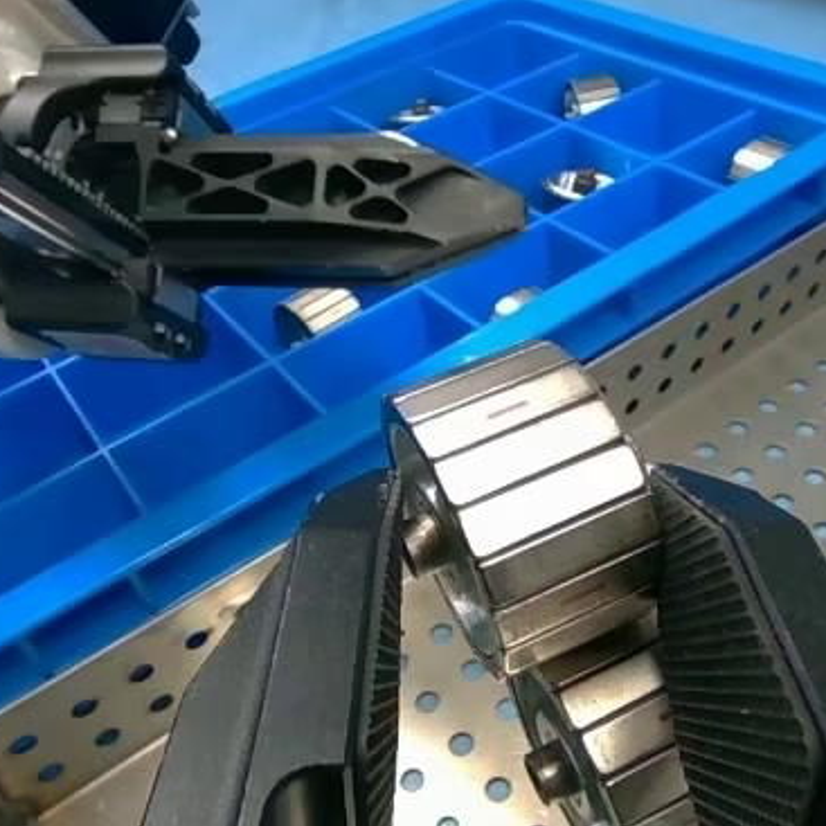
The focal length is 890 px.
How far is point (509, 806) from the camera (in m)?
0.210
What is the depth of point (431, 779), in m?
0.217
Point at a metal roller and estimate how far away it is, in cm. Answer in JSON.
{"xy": [532, 523], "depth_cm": 8.9}
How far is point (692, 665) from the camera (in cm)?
8.3
